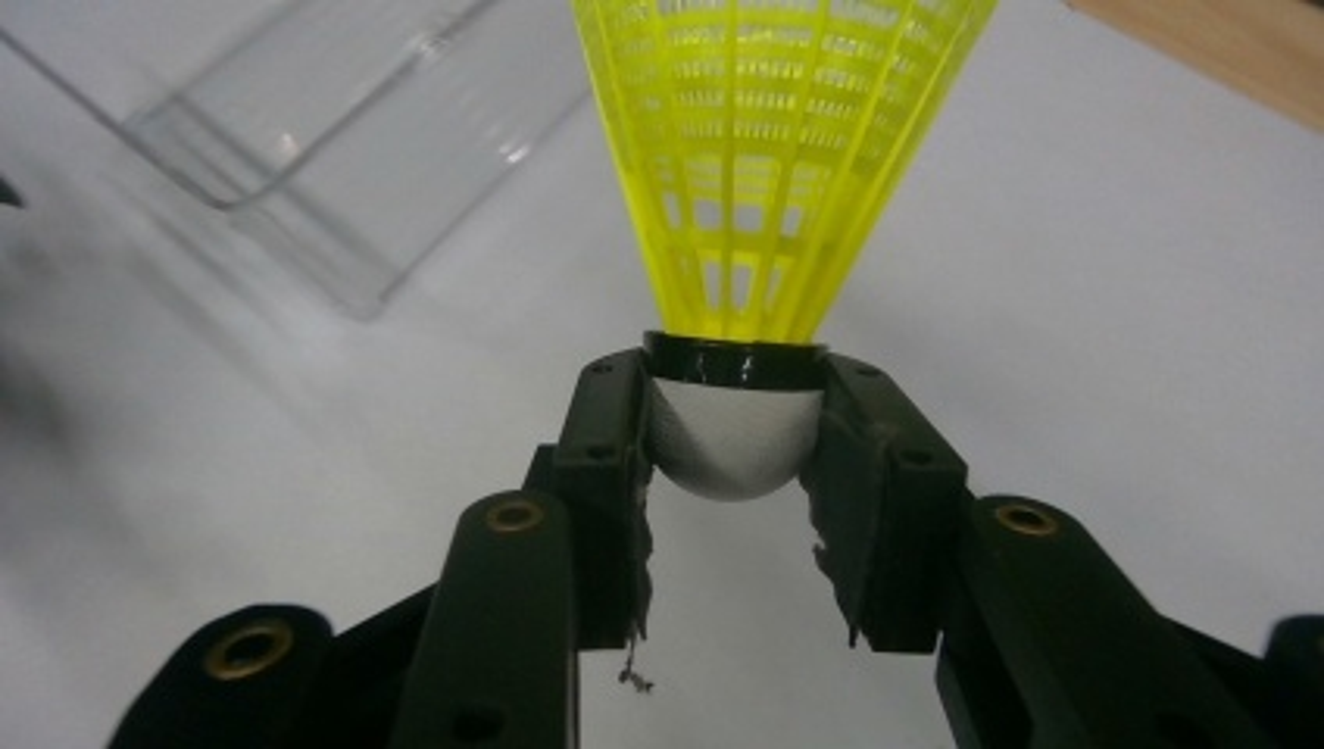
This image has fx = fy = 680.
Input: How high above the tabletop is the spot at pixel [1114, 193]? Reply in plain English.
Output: Measured up from the tabletop, the spot at pixel [1114, 193] is at 0.0 centimeters.
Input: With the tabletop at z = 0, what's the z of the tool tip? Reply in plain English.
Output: To bring its tips level with the tabletop, the hand must descend 12.1 centimeters.
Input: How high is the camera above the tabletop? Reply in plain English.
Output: The lens's height over the tabletop is 22.9 centimeters.
